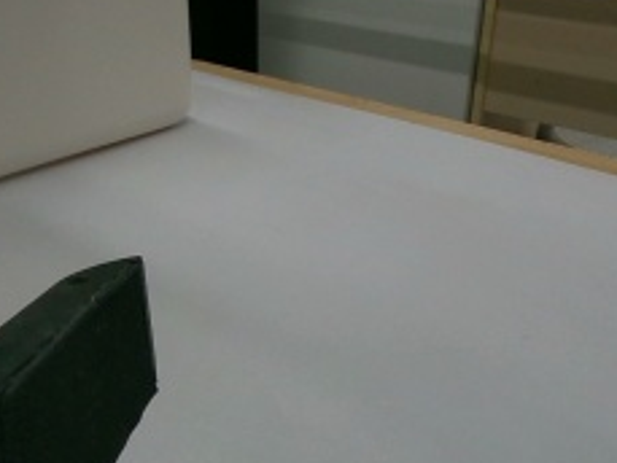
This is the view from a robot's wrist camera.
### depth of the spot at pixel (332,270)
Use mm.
It's about 299 millimeters away.

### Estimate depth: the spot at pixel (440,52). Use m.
Its depth is about 1.538 meters.

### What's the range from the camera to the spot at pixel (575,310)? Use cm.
About 26.5 centimeters from the camera.

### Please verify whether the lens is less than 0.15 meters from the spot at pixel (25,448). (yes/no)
yes

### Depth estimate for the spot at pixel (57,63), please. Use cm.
Roughly 38.6 centimeters from the viewpoint.

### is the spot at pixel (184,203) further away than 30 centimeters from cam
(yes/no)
yes

